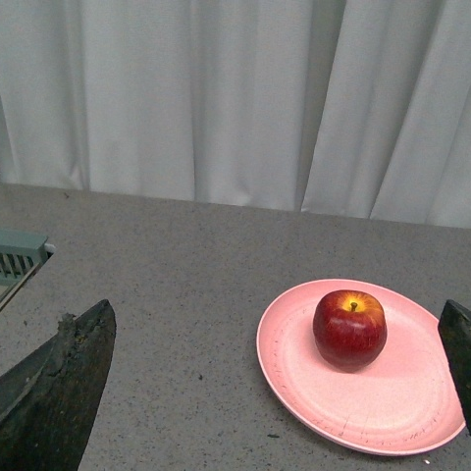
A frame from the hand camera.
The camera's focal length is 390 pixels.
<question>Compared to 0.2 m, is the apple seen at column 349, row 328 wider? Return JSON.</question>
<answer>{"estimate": false}</answer>
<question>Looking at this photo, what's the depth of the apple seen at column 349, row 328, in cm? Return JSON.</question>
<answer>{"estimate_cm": 39.0}</answer>
